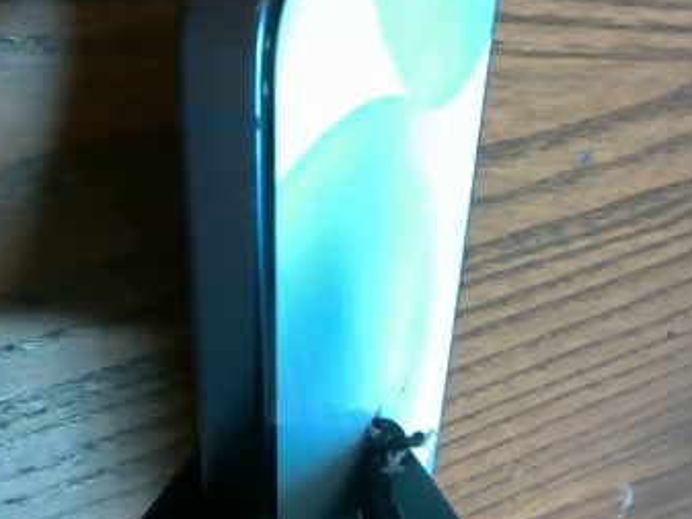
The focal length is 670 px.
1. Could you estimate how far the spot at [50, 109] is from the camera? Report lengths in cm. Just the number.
8.4
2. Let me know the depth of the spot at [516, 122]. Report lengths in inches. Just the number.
5.1
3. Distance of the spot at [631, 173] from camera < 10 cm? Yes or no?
no
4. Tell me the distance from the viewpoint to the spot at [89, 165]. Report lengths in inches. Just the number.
3.5
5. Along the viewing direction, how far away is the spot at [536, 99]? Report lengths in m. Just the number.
0.131
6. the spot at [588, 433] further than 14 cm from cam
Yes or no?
yes
